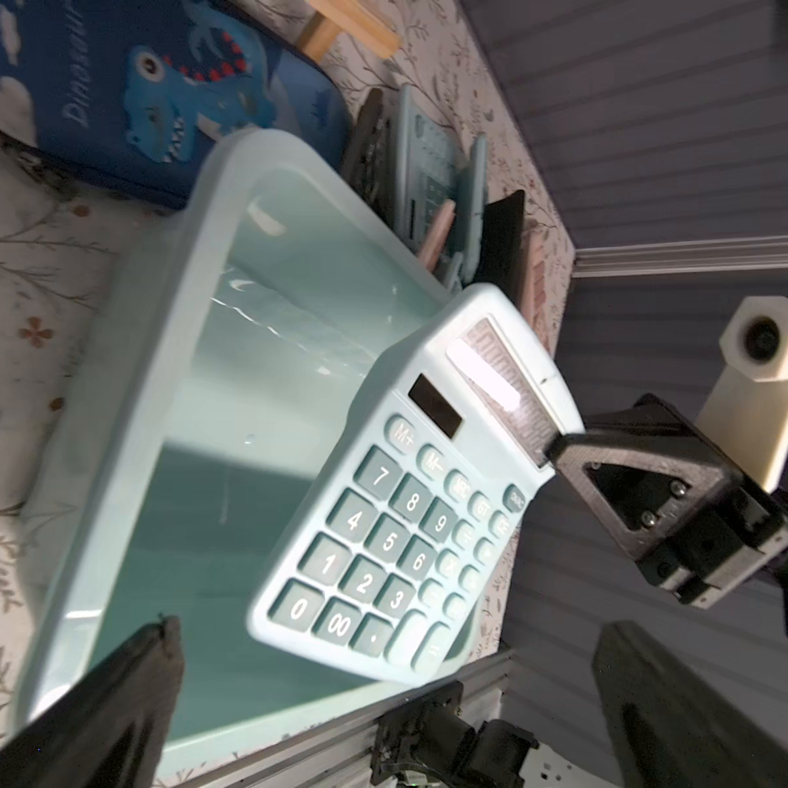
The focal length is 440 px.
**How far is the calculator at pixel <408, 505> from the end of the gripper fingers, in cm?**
7.6 centimetres

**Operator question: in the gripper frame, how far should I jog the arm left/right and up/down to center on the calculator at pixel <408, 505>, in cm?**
Right: 1.0 centimetres, down: 2.5 centimetres

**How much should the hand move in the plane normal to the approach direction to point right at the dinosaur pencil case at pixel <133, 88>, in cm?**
Left: 12.1 centimetres, up: 11.5 centimetres

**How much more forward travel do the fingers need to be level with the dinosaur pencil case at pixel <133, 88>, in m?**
0.193 metres

